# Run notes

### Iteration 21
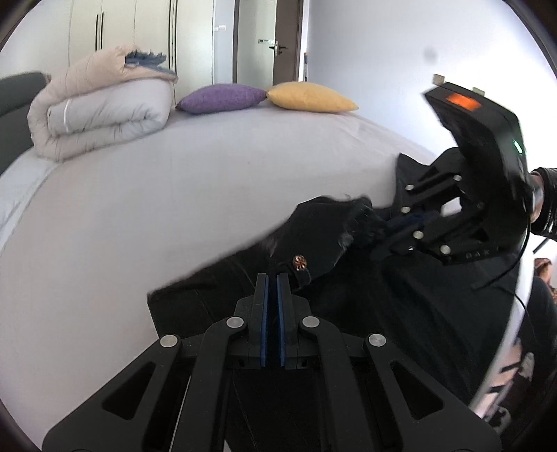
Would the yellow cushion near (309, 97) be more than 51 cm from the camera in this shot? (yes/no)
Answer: Yes.
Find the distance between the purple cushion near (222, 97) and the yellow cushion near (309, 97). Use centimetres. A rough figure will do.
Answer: Around 42 cm.
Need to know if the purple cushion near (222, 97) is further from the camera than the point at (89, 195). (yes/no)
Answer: Yes.

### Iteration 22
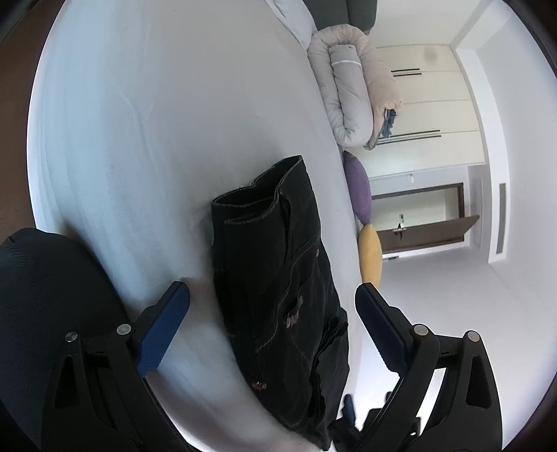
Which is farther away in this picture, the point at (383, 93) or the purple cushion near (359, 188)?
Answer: The purple cushion near (359, 188).
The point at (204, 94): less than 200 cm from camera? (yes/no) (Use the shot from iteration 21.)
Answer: Yes.
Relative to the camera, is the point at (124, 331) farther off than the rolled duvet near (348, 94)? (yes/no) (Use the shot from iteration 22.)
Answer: No.
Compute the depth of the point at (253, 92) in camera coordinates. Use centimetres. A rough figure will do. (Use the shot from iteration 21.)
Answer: Around 93 cm.
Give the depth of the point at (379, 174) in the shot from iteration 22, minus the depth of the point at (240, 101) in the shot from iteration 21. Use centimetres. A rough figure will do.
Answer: 221 cm.
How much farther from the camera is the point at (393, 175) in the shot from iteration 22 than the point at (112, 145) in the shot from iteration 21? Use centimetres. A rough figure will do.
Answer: 237 cm.
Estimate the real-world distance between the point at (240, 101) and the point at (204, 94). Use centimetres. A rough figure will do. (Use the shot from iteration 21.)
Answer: Around 19 cm.
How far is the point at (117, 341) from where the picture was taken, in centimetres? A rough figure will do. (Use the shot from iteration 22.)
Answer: Around 7 cm.
